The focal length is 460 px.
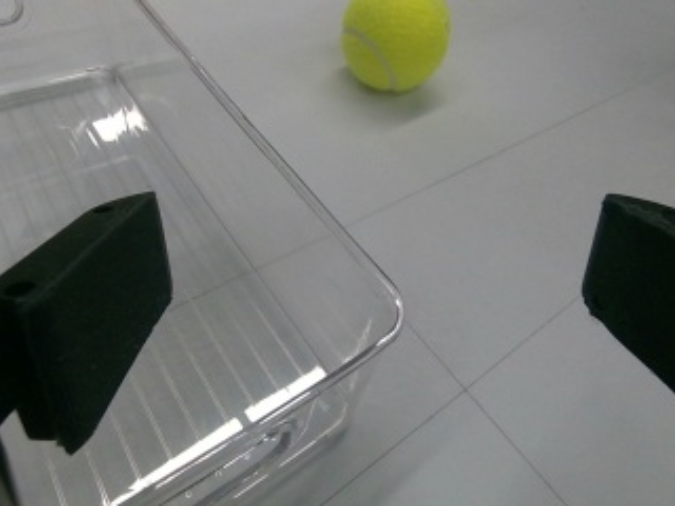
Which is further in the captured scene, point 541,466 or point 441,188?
point 441,188

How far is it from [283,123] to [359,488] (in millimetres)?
194

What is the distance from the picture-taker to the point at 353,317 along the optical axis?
0.19 meters

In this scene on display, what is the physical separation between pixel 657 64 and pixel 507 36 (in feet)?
0.44

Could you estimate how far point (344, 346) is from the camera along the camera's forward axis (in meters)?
0.18

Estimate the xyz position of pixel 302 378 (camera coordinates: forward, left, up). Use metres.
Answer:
(0.171, 0.013, -0.047)

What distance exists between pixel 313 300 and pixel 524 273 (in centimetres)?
10.4

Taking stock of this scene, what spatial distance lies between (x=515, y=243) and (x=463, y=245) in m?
0.03

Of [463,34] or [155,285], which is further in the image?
[463,34]

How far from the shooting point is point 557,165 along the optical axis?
27.6cm

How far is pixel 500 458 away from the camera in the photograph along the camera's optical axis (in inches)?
6.40

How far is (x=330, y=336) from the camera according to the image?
7.23 inches

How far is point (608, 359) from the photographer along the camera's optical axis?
0.639 ft

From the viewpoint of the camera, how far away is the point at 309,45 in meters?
0.32

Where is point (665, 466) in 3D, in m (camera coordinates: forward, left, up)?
(0.169, -0.124, -0.081)

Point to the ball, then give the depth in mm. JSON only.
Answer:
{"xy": [397, 41], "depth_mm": 257}

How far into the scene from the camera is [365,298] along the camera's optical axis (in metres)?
0.20

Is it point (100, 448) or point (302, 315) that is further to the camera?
point (302, 315)
